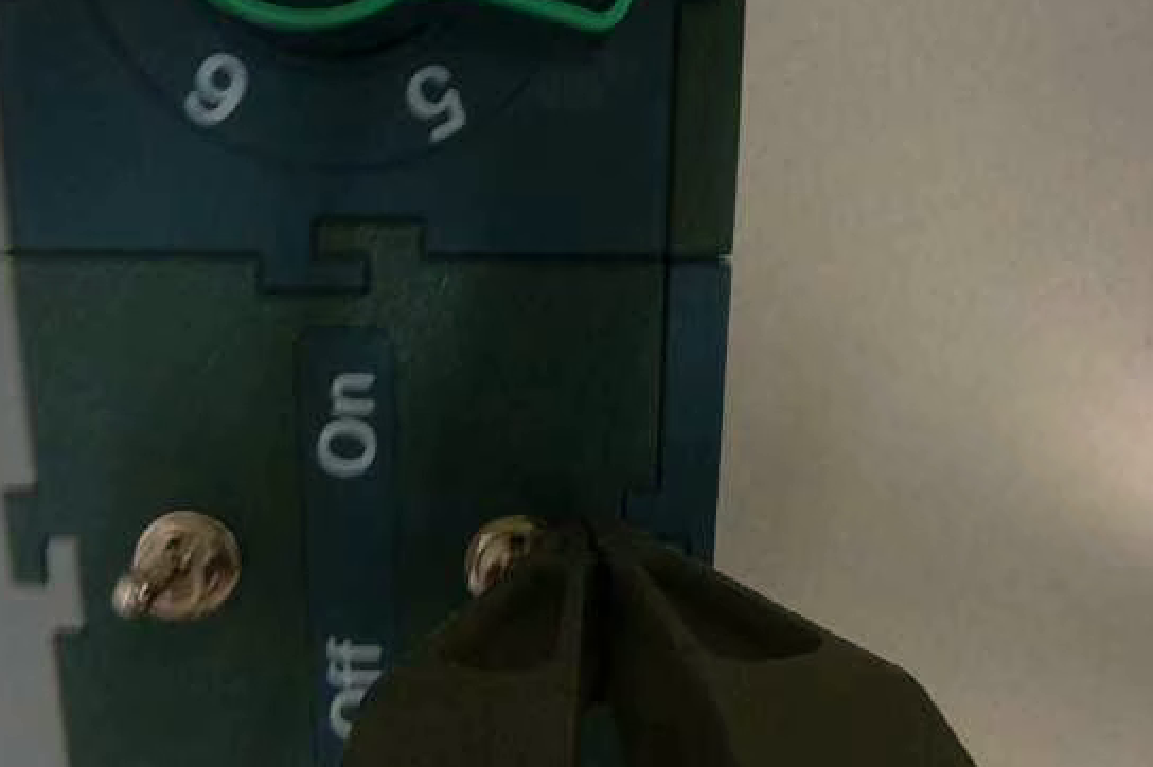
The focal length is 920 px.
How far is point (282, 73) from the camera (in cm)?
13.2
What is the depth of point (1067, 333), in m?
0.238
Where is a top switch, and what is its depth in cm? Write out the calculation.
Location: (176, 568)
Edges: (159, 620), (210, 515)
Span in the image = sqrt((210 - 159)**2 + (620 - 515)**2) = 117 px
Actual span ~ 1.9 cm
Distance from the camera = focal length * actual span / span in the image = 920 * 1.9 / 117 = 14.9 cm
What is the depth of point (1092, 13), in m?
0.218
